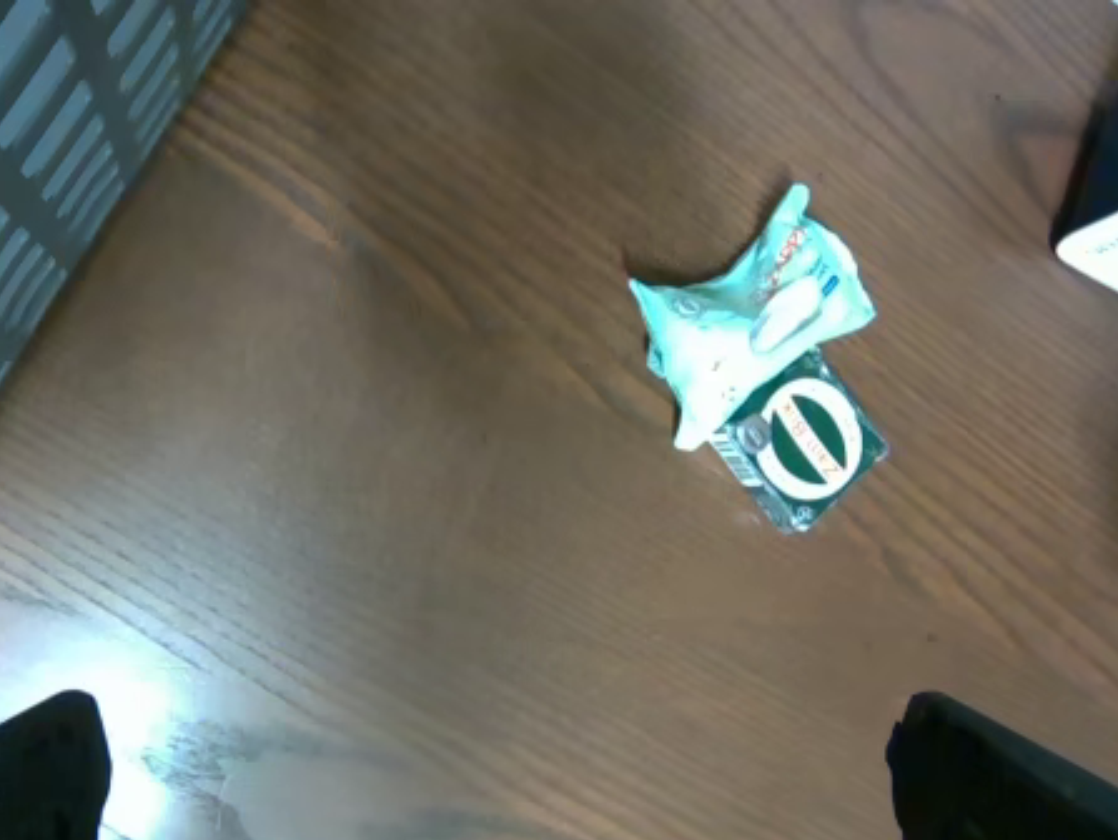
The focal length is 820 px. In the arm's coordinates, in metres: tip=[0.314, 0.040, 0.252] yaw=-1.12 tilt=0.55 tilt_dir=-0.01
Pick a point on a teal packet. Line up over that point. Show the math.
Teal packet: pixel (800, 442)
Going straight down, the gripper lands at: (327, 550)
Error right in the image ≈ 0.211 m
Error up in the image ≈ 0.050 m
Image right, in the arm's axes = (cos(yaw), sin(yaw)) = (cos(-1.12), sin(-1.12)) = (0.436, -0.900)
Image up, in the arm's axes = (-sin(yaw), cos(yaw)) = (0.900, 0.436)
Move = error right × image right + error up × image up = 0.211 × (0.436, -0.900) + 0.050 × (0.900, 0.436) = (0.137, -0.168) m
New position = tip + move = (0.314, 0.040) + (0.137, -0.168) = (0.451, -0.128) m
Length of the move = √(0.137² + (-0.168)²) = 0.217 m
Already lined up (within 0.02 m)? 0.217 ≥ 0.02, so no
